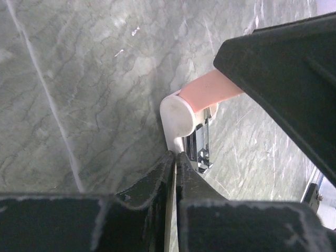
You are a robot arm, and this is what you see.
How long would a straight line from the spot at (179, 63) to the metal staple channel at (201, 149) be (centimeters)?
My estimate is 6.1 centimetres.
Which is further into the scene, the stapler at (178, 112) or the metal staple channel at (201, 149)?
The metal staple channel is further away.
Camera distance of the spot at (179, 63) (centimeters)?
It's roughly 15.6 centimetres from the lens.
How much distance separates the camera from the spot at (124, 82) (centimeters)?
Somewhere near 13.0 centimetres.
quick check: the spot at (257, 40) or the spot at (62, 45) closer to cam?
Should be the spot at (257, 40).
